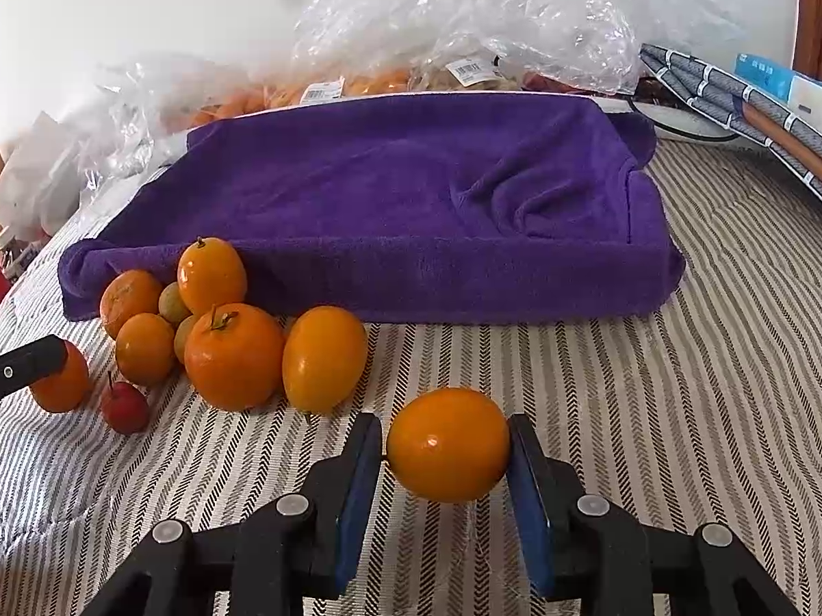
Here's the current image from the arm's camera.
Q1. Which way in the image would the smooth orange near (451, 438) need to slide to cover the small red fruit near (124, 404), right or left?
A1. left

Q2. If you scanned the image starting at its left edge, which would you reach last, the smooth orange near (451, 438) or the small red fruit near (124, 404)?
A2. the smooth orange

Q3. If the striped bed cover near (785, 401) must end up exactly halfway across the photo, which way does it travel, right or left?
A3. left

